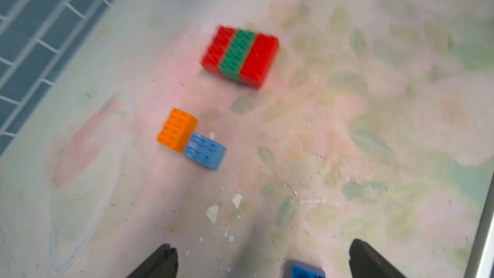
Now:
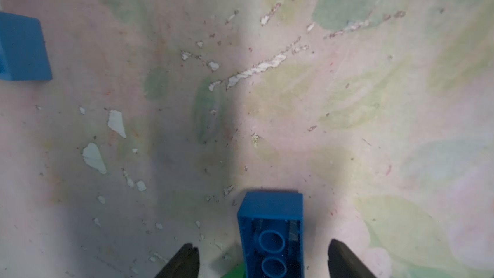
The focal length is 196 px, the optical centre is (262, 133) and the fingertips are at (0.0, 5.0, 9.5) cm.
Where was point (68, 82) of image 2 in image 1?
[223, 174]
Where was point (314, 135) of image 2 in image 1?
[334, 240]
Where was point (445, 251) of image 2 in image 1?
out of view
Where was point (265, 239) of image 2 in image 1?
out of view
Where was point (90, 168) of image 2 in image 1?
[206, 217]
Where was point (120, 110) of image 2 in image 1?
[242, 195]
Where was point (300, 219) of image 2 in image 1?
out of view
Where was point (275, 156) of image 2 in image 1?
[313, 245]
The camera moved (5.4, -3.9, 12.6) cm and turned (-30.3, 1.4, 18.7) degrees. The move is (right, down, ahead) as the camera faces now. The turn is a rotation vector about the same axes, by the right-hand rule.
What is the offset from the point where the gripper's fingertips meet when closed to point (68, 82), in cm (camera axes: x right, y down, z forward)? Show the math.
Match in image 1: (223, 174)
Lens distortion: small
With the camera's turn undone = (223, 174) rotated by (30.3, -1.4, -18.7) degrees = (216, 81)
Shift in x = 216 - 68 = 148 px
Pixels from centre = 216 - 262 = -46 px
Depth = (focal length * move right - pixels from centre * move ahead) / shift = (196 * 5.4 - (-46) * 12.6) / 148 = (1058.4 - (-579.6)) / 148 = 1638 / 148 = 11.1 cm
Right of the camera = (x - centre x) * depth / focal length = (68 - 262) * 11.1 / 196 = -11.0 cm
Down from the camera = (y - centre y) * depth / focal length = (82 - 133) * 11.1 / 196 = -2.9 cm
Offset = (right, down, depth) - fingertips = (-11.0, -2.9, 11.1) - (0.0, 5.0, 9.5) = (-11.0, -7.9, 1.6) cm
Would the fingertips close on that exact spot? no
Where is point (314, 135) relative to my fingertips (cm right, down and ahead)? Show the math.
Match in image 1: (334, 240)
Lens distortion: small, but non-square pixels can throw off triangulation
Depth by eye ≈ 9.6 cm
Right of the camera = (x - centre x) * depth / focal length = (314 - 262) * 9.6 / 196 = 2.5 cm
Down from the camera = (y - centre y) * depth / focal length = (135 - 133) * 9.6 / 196 = 0.1 cm
Offset = (right, down, depth) - fingertips = (2.5, 0.1, 9.6) - (0.0, 5.0, 9.5) = (2.5, -4.9, 0.1) cm
Would the fingertips close on that exact spot? no
